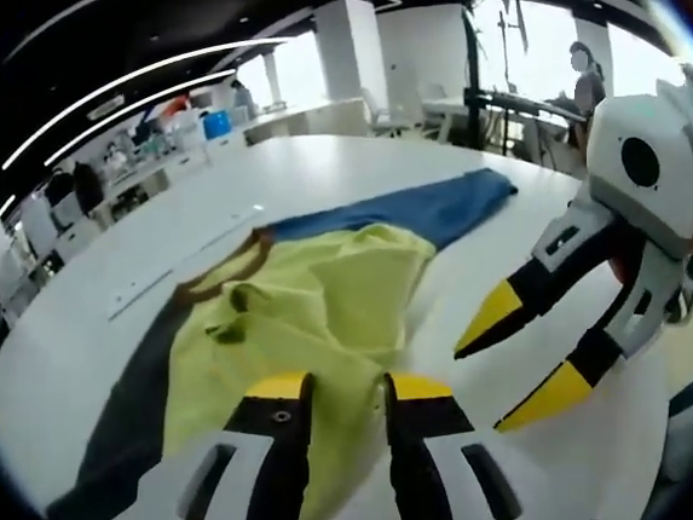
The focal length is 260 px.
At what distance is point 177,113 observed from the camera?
13.311 ft

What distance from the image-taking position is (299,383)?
0.311ft

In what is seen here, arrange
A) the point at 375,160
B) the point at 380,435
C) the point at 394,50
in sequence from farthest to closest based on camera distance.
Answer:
1. the point at 394,50
2. the point at 375,160
3. the point at 380,435

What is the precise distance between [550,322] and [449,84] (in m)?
4.46

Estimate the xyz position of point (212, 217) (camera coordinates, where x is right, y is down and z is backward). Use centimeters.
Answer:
(-23.6, -7.7, -40.5)

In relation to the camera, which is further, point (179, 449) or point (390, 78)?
point (390, 78)

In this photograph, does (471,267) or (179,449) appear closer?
(179,449)

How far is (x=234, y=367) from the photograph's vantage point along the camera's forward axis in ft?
0.50

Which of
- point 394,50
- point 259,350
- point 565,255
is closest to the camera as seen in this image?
point 565,255

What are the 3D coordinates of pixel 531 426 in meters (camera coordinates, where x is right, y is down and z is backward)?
(0.113, 0.100, -0.100)

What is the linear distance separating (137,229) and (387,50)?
195.05 inches

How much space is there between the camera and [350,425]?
0.11 meters

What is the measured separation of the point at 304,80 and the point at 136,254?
5.26m

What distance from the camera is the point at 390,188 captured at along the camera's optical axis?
1.235 feet

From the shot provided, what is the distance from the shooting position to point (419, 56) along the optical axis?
320.8cm

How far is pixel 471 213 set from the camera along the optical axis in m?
0.28

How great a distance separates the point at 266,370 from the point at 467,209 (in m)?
0.28

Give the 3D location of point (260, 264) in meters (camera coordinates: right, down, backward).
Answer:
(-0.091, 0.004, -0.263)

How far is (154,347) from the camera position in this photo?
18.7 centimetres

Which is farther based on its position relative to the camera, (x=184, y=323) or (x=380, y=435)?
(x=184, y=323)

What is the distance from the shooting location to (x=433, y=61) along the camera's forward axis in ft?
10.21

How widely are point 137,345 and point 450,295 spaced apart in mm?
313

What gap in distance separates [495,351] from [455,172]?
0.35 meters
